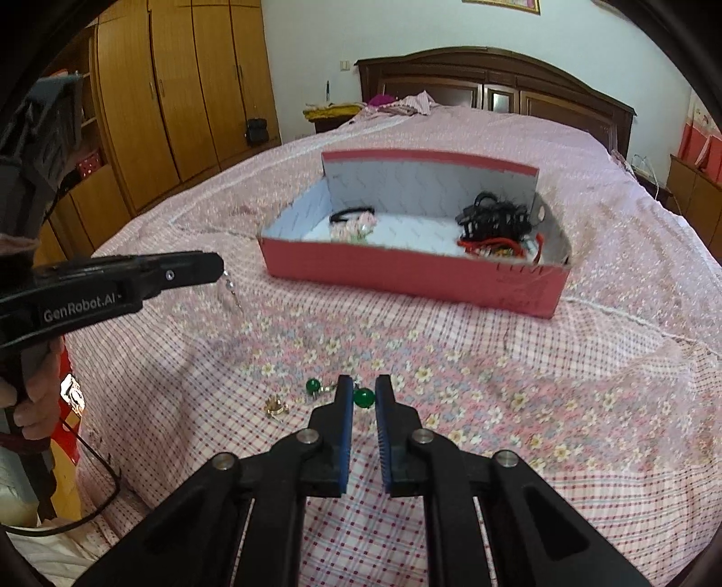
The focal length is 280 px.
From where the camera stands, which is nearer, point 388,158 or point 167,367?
point 167,367

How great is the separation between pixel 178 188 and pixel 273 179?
1576 millimetres

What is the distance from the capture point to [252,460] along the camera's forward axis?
65 millimetres

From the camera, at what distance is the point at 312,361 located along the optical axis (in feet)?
0.637

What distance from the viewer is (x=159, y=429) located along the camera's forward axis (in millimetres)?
155

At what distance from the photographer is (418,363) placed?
18.0 centimetres

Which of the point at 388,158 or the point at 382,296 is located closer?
the point at 382,296

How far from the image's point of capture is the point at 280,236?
0.910 feet

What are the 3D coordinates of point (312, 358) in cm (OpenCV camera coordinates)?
(-3.5, 3.3, 19.5)

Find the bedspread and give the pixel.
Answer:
(497, 361)

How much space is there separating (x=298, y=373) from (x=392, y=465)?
0.132m

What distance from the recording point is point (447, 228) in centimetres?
30.3

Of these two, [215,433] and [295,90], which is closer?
[215,433]

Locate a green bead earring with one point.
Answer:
(363, 398)

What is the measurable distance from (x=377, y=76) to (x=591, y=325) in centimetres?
220.3

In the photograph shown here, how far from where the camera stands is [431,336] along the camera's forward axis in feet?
0.634

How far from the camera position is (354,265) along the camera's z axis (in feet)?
0.726

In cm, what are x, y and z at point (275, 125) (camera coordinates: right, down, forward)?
(-80.2, -175.3, 206.4)

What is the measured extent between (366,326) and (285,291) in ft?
0.311
